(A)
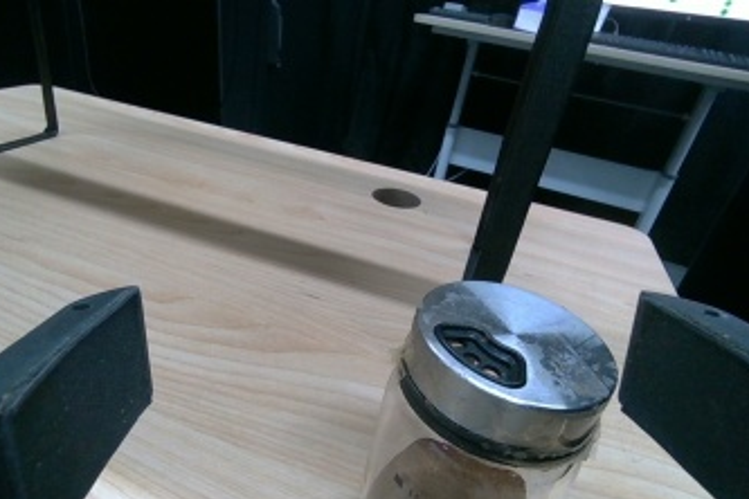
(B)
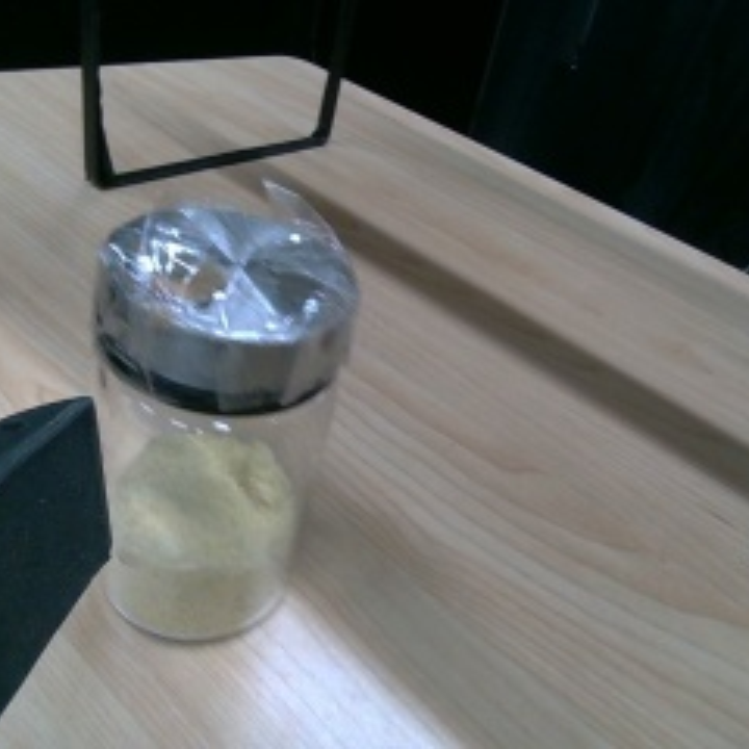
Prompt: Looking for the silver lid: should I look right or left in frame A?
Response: right

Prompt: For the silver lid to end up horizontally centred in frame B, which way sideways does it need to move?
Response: right

